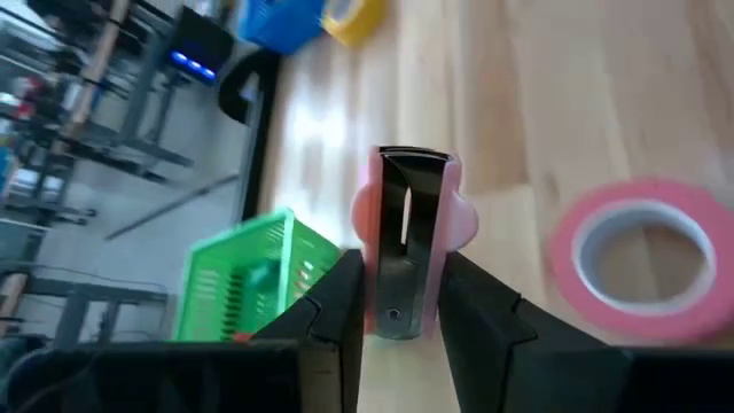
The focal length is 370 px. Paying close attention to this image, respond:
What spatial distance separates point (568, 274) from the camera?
15.2cm

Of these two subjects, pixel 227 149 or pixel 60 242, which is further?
pixel 60 242

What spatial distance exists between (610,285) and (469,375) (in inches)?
4.63

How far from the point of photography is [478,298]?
0.076 meters

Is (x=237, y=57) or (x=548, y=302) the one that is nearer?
(x=548, y=302)

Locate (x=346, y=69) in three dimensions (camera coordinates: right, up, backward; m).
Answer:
(-0.022, 0.137, -0.362)

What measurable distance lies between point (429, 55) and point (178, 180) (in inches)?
136.80

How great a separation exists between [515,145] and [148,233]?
3.755 m

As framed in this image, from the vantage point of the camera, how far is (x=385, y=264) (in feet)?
0.316

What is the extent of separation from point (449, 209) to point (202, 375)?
0.227 ft

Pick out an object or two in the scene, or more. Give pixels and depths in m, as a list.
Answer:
- pink staple remover (404, 234): 0.093 m

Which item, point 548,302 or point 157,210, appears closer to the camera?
point 548,302

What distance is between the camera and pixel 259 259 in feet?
1.079

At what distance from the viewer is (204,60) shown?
11.220 feet

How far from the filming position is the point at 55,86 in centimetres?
318.5

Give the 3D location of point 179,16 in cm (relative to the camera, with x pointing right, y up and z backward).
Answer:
(-170.3, 172.8, -328.9)

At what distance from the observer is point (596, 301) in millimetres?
142

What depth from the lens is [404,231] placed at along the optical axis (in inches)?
3.67
